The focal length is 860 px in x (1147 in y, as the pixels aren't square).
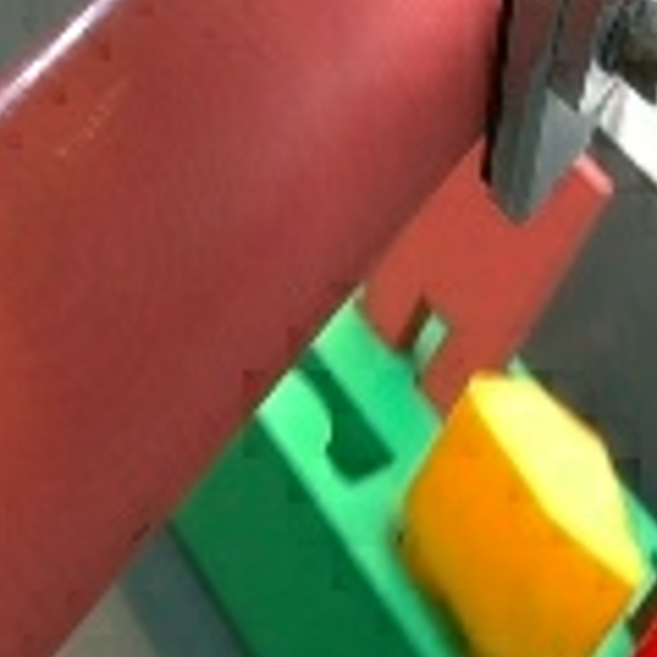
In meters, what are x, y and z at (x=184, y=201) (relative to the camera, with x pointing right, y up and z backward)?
(-0.016, 0.011, -0.097)

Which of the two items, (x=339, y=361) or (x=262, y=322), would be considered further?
(x=339, y=361)

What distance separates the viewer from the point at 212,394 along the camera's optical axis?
0.104 m

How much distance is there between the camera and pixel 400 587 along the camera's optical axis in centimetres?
27.6

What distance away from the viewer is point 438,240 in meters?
0.372

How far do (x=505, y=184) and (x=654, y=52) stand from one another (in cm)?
2.7

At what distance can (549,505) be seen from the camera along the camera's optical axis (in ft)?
0.820

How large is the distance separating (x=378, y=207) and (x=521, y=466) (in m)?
0.158

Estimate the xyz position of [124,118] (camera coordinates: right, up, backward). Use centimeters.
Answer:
(-2.3, 1.8, -9.7)

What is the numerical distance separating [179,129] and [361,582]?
0.637 ft

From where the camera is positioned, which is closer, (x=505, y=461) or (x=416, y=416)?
(x=505, y=461)

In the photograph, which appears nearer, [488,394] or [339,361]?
[488,394]

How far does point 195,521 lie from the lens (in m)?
0.309

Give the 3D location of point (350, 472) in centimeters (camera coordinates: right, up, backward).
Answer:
(0.9, -4.1, -33.9)

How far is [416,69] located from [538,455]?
0.175m

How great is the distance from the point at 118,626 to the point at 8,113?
0.197m

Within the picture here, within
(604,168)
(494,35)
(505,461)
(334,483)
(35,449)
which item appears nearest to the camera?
(35,449)

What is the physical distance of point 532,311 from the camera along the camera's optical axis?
359mm

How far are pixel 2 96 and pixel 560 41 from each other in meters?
0.070

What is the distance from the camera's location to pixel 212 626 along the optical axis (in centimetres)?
29.8

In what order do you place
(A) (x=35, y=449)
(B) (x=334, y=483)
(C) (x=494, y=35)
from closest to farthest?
(A) (x=35, y=449) → (C) (x=494, y=35) → (B) (x=334, y=483)

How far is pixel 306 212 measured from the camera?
0.104m

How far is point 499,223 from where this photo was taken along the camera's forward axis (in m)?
0.356
